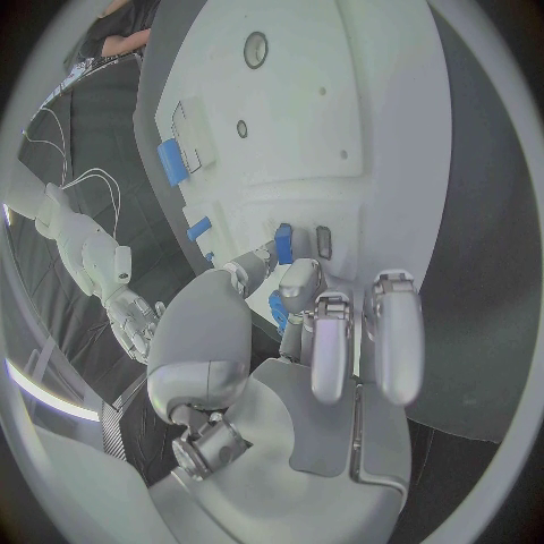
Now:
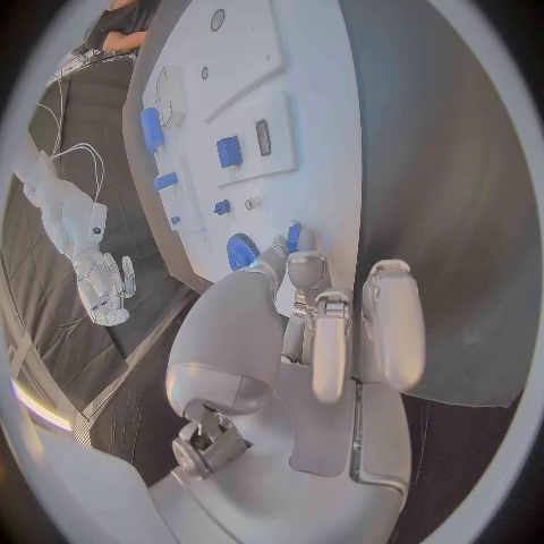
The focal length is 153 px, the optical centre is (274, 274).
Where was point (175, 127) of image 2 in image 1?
[202, 170]
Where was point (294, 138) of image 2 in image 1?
[359, 255]
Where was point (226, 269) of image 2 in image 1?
[264, 306]
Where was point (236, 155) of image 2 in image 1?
[290, 247]
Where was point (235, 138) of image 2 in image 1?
[289, 229]
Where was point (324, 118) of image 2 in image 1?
[396, 249]
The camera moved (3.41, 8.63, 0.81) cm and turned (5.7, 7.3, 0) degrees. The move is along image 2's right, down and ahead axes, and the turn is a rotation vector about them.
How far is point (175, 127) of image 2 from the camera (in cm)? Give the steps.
In image 1: (202, 170)
Lens distortion: too large to triangulate
Estimated depth ≈ 17.2 cm
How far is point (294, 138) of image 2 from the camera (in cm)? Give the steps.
In image 1: (359, 255)
Lens distortion: too large to triangulate
Estimated depth ≈ 10.4 cm
